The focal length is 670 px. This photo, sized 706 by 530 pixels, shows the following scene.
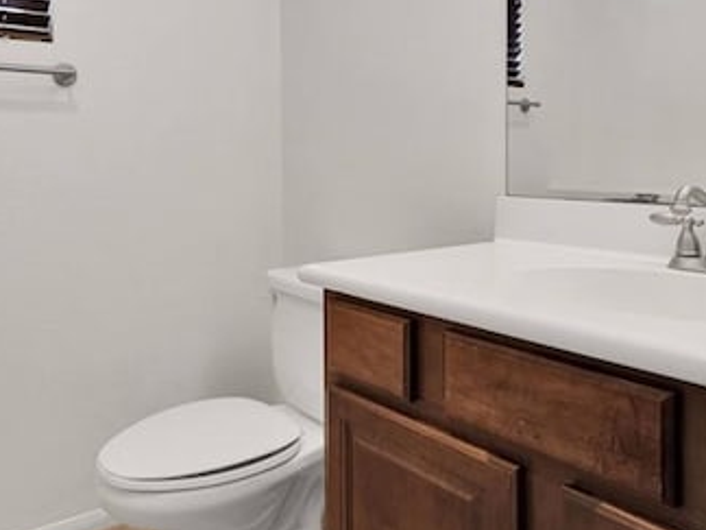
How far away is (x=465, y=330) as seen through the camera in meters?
0.90

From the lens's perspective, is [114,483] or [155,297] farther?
[155,297]

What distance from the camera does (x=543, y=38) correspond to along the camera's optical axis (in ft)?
4.70

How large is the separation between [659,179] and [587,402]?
68 cm

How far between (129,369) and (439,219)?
945mm

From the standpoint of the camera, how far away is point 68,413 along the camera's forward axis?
178 centimetres

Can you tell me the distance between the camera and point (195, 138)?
1.89m

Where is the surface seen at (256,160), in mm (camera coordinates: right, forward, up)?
(-302, 2033, 326)

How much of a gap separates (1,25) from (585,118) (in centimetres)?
139

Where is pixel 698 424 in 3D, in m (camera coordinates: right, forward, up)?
(0.33, 0.70, -0.15)

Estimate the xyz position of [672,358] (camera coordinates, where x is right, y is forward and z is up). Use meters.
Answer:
(0.30, 0.68, -0.09)

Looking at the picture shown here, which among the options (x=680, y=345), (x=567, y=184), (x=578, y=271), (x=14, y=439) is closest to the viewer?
(x=680, y=345)

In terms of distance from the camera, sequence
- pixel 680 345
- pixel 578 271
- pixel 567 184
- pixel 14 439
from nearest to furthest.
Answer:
pixel 680 345, pixel 578 271, pixel 567 184, pixel 14 439

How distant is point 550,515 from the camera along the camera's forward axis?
2.72ft

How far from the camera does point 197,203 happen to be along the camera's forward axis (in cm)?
193

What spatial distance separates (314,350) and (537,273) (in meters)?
0.69

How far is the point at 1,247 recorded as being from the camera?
5.29ft

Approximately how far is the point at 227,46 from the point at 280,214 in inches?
21.3

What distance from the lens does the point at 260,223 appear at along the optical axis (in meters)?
2.07

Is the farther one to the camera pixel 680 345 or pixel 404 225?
pixel 404 225

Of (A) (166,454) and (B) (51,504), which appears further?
(B) (51,504)

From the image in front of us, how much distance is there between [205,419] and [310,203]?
2.31ft

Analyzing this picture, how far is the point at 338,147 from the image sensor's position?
1872 millimetres
